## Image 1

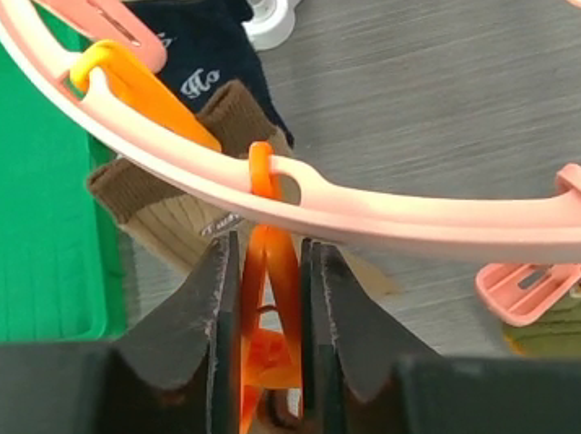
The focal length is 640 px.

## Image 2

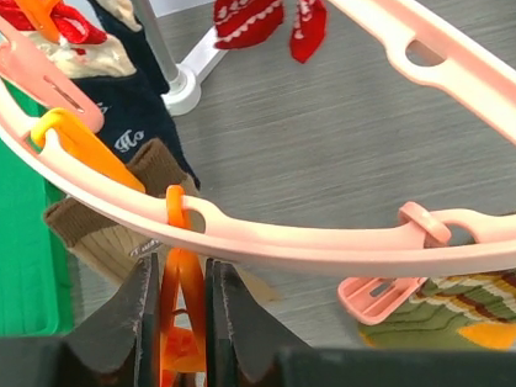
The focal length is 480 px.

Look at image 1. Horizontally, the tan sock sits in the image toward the left.
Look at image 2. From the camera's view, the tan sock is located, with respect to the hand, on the left.
